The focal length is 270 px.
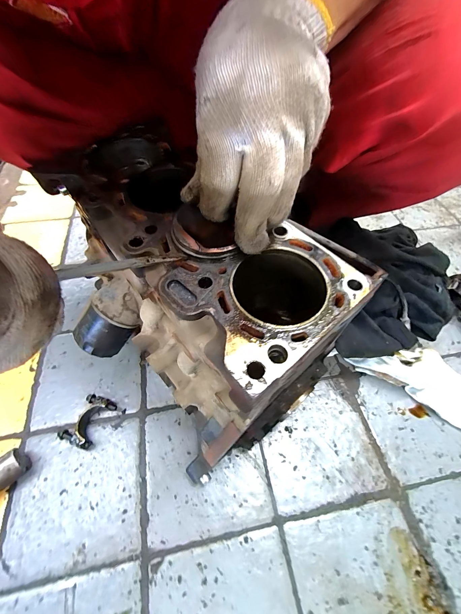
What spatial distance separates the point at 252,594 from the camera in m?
0.281

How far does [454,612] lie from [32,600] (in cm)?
43.4

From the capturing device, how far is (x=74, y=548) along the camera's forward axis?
29.5 cm

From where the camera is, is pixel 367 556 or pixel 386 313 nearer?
pixel 367 556

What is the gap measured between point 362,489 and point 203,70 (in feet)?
1.474

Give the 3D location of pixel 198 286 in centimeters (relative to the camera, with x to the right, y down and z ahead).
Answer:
(-2.4, -1.5, 20.1)

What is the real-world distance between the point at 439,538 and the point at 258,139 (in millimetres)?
460

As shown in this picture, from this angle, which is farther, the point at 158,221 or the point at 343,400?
the point at 343,400

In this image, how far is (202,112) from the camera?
0.526 feet

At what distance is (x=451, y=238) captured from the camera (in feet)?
2.112

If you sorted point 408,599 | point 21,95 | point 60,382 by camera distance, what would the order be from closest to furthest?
point 21,95, point 408,599, point 60,382

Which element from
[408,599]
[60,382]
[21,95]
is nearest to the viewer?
[21,95]

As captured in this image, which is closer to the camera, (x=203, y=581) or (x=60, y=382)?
(x=203, y=581)

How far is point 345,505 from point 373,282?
292 mm

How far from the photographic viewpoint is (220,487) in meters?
0.333

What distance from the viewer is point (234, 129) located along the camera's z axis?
0.158m

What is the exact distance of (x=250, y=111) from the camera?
0.153m

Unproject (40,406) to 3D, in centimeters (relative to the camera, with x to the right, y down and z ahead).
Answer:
(-27.0, 14.1, 38.1)

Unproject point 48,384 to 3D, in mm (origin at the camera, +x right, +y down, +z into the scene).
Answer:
(-271, 116, 400)

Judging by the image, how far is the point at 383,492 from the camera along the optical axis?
33.8 centimetres

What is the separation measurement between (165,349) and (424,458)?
1.226ft

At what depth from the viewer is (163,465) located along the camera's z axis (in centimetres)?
34.5

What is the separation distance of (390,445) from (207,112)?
1.442 ft
